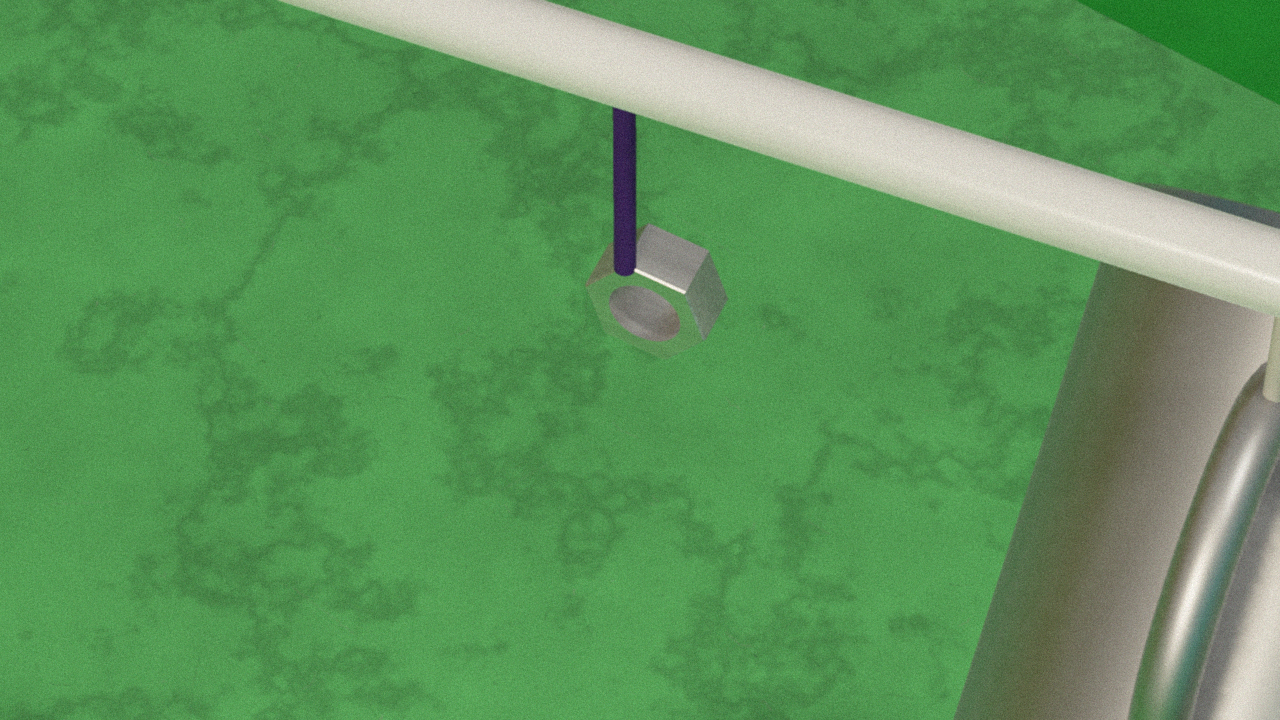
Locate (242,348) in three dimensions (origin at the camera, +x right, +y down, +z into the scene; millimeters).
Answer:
(-103, -3, 1177)

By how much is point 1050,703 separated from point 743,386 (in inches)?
16.62

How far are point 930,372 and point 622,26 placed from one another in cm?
46.9

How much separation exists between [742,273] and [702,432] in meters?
0.055

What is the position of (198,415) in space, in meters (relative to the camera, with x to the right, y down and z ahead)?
(-0.113, 0.014, 1.163)

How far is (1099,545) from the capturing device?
0.748 meters

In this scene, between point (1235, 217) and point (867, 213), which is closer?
point (1235, 217)

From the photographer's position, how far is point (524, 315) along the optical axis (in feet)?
3.887

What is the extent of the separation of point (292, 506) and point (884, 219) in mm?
181

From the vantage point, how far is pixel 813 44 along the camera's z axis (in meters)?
1.249

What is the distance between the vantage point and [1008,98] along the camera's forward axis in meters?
1.236

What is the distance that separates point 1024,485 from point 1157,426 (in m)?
0.407

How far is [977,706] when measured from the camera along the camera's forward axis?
0.770m

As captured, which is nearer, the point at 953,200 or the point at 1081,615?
the point at 953,200

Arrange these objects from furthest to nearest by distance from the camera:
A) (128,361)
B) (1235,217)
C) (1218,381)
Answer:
(128,361) → (1218,381) → (1235,217)

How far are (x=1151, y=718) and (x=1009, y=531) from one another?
430 mm

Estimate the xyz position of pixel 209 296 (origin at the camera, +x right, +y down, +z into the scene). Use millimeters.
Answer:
(-112, -17, 1189)

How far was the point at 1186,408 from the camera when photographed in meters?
0.738

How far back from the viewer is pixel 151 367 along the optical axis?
1.173 m

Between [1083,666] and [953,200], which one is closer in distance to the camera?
[953,200]

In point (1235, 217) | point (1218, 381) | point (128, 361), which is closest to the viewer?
point (1235, 217)

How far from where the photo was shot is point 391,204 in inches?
47.64

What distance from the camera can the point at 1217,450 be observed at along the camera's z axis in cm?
70.3
